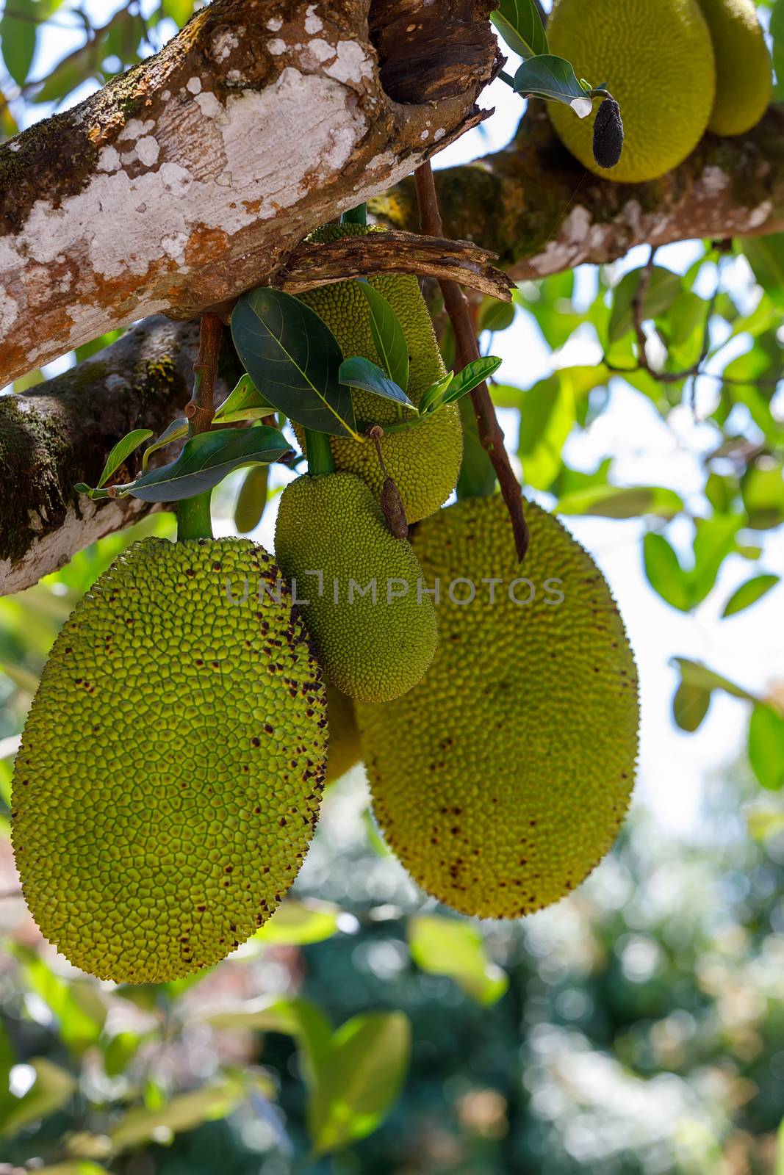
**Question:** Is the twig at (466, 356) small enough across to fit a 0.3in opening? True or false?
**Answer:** false

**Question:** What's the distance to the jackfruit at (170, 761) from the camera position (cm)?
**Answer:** about 111.9cm

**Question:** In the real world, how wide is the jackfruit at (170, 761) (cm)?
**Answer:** about 22.3cm

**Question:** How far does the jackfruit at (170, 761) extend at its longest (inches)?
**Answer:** about 13.3in

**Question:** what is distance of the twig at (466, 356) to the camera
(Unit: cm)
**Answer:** about 140.3cm

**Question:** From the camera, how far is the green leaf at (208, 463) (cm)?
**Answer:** about 117.4cm

